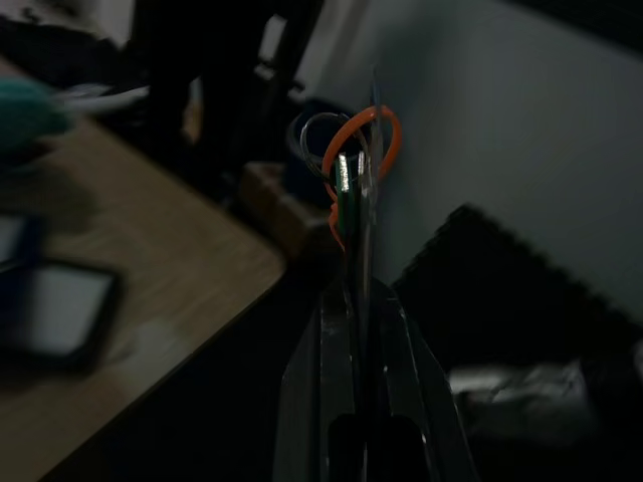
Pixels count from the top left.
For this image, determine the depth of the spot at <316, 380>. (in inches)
About 2.7 in
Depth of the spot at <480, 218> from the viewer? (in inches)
About 36.2 in
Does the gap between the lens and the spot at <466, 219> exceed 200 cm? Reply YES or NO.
NO
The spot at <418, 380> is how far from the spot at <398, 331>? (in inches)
About 0.4 in
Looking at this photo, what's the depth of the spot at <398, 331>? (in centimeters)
About 7.9 cm
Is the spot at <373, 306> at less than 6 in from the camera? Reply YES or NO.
YES
